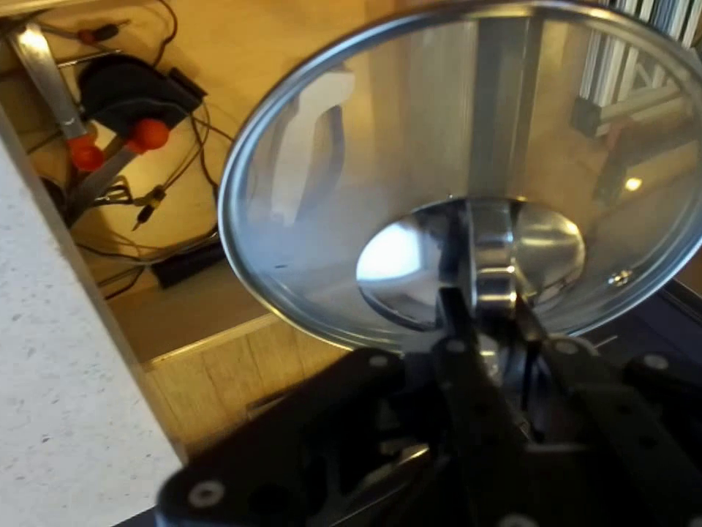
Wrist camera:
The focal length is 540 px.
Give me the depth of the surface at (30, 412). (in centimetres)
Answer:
I'd say 31.6 centimeters.
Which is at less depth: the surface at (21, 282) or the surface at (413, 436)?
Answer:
It's the surface at (413, 436).
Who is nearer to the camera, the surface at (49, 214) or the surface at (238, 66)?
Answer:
The surface at (49, 214) sits closer.
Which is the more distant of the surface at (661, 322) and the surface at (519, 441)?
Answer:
The surface at (661, 322).
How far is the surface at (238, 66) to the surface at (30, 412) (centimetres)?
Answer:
They're about 26.4 centimeters apart.
